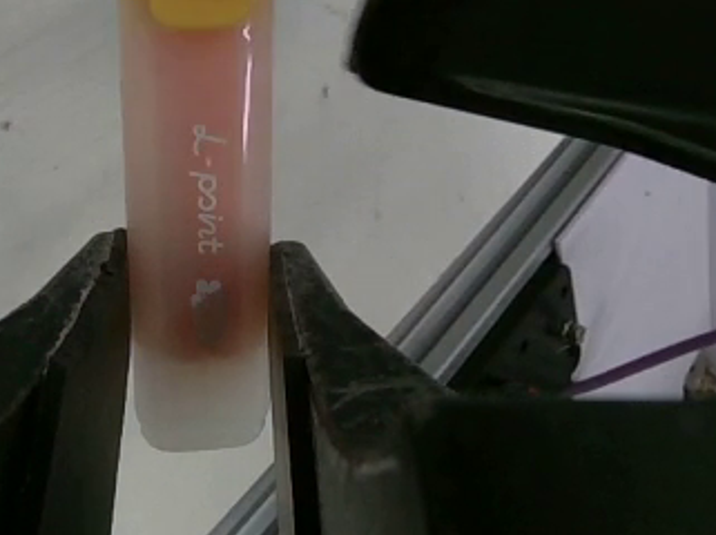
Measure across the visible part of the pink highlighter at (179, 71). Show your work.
Physical size ≈ 2.2 cm
Endpoints: (123, 71), (268, 71)
Size in pixels = 268 − 123 = 145 px
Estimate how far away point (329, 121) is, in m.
0.288
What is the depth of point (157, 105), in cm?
13.0
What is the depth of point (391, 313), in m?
0.335
